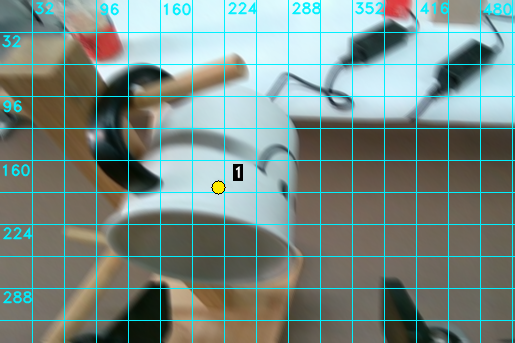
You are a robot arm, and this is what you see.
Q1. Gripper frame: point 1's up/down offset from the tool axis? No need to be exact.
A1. 5 cm up.

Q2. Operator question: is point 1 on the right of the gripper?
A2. Nope.

